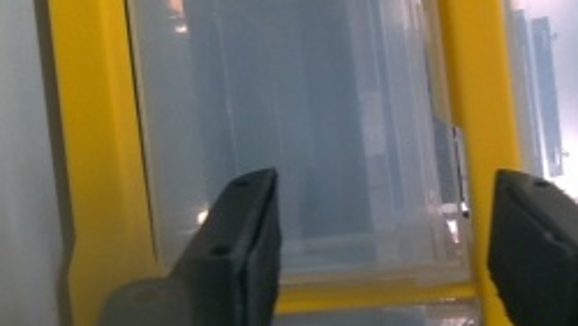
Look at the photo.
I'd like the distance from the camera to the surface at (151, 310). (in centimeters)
roughly 7 centimeters

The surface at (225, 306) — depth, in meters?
roughly 0.08 meters

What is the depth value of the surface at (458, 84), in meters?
roughly 0.11 meters

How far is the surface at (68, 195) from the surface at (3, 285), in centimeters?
roughly 3 centimeters

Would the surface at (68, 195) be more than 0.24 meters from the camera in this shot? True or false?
false

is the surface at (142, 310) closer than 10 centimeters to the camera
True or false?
true

